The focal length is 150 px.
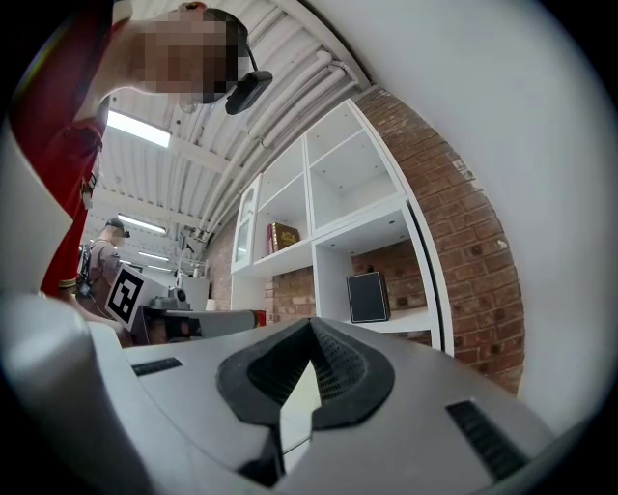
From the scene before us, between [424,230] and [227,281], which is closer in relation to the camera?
[424,230]

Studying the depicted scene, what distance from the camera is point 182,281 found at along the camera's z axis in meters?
2.05

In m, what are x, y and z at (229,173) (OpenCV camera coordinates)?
(-0.964, -0.879, 1.521)

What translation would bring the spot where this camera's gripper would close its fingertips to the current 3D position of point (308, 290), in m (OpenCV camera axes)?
(0.000, 0.200, 0.718)

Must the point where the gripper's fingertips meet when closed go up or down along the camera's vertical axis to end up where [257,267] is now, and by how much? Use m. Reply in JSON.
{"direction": "down", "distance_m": 0.055}

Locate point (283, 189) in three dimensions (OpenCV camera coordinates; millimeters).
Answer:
(-126, -272, 668)

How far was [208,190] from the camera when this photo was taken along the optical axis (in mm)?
2203

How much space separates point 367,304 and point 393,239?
0.24m

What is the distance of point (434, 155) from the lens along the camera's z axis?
482mm

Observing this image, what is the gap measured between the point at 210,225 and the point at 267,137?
2.08 m

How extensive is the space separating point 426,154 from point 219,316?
2.957ft

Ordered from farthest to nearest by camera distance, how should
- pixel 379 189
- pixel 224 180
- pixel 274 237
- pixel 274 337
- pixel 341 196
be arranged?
pixel 224 180, pixel 274 237, pixel 341 196, pixel 379 189, pixel 274 337

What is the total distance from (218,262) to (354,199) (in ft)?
8.39

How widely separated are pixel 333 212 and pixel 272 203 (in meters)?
0.36

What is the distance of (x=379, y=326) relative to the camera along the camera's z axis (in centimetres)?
26.3

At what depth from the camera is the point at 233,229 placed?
2156mm

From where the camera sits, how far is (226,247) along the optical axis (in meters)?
2.21

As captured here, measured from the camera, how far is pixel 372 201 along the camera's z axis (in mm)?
591

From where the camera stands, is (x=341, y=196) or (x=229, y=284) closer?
(x=341, y=196)

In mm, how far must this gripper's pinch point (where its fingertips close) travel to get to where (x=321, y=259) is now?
337

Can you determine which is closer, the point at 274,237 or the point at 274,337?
the point at 274,337

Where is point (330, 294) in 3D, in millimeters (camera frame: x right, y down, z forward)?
(63, 142, 421)

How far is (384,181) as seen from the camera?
1.858 ft

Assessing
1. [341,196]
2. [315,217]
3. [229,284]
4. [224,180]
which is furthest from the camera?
[229,284]

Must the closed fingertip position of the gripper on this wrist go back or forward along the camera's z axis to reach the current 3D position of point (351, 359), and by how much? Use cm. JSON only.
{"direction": "back", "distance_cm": 4.8}

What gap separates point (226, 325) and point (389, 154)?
0.49 m

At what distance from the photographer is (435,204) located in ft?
1.52
